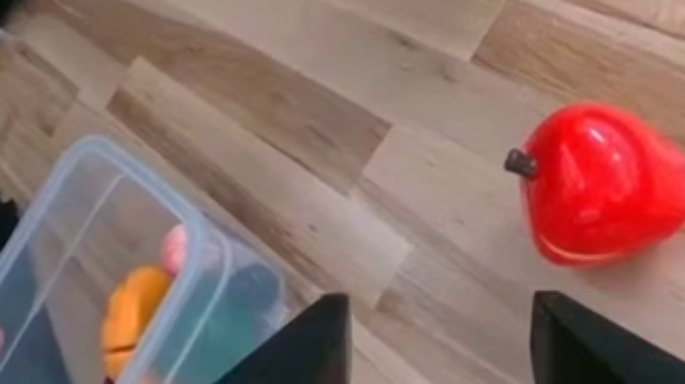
(1) Would someone who claims the red toy fruit at [599, 168] lies left of the image centre be mistaken?
Solution: yes
(2) Would the red toy fruit at [599, 168] be right of centre in a horizontally flipped copy of this image?
Solution: no
